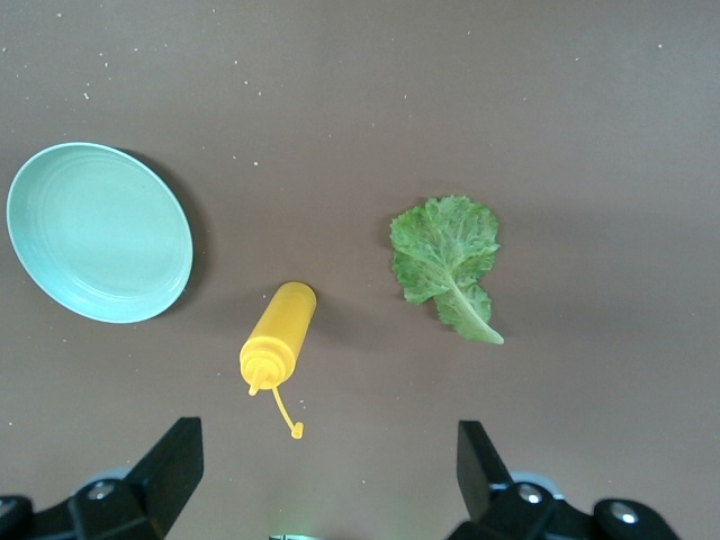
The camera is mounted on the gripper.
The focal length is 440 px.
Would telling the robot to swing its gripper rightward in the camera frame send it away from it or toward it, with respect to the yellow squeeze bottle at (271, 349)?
away from it
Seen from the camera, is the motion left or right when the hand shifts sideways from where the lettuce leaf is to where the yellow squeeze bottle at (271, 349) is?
left
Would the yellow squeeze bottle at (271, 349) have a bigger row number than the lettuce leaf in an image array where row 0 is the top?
yes
